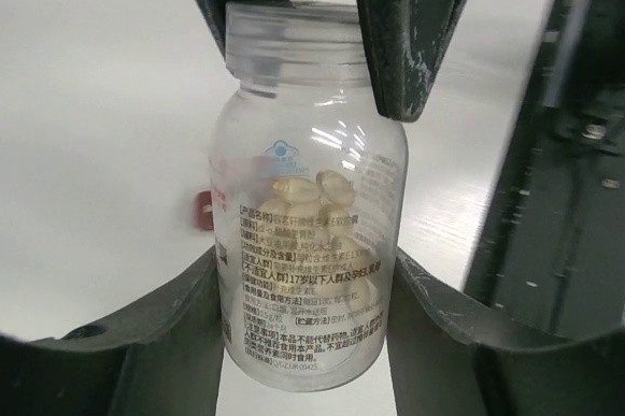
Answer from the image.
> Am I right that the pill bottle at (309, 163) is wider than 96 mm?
no
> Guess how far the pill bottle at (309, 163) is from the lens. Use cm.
Roughly 9.2 cm.
